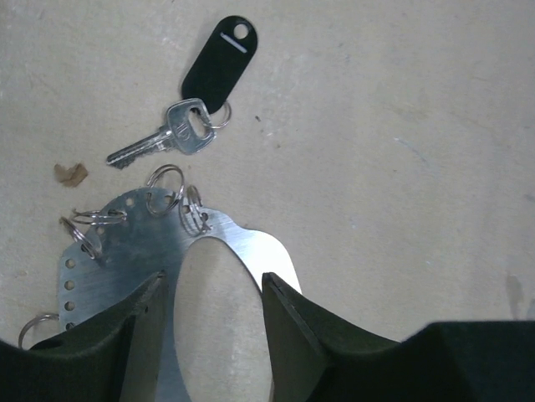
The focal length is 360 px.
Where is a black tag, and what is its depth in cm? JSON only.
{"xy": [219, 66], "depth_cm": 17.0}
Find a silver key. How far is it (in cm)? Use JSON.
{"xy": [175, 136], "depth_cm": 17.2}
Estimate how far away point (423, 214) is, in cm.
21.5
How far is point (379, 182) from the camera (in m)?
0.206
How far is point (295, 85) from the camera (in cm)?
19.0
